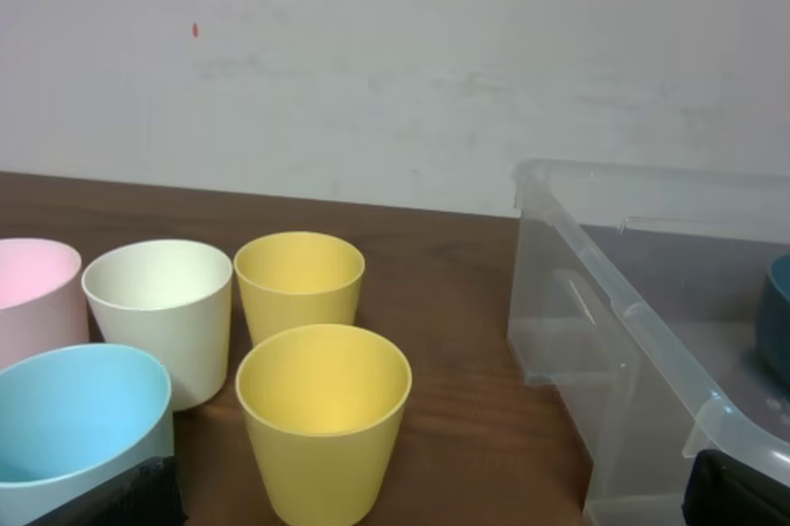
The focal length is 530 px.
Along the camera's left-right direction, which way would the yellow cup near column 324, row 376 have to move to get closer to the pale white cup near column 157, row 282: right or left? Left.
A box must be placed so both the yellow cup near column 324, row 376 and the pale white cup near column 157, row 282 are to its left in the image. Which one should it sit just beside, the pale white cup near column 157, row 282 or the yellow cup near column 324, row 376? The yellow cup.
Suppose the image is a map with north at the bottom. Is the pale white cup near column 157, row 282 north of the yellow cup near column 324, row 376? No.
